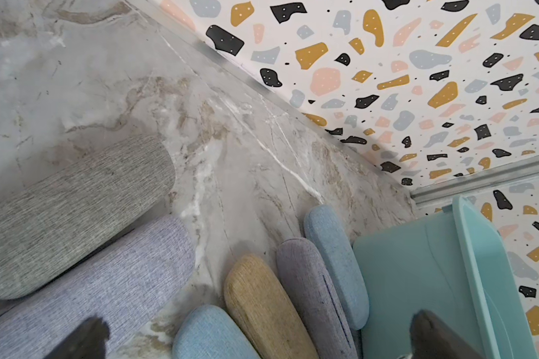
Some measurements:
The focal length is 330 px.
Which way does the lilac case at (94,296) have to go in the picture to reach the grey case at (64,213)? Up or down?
up
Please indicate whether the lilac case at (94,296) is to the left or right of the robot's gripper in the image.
left
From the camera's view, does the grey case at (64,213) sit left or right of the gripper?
left
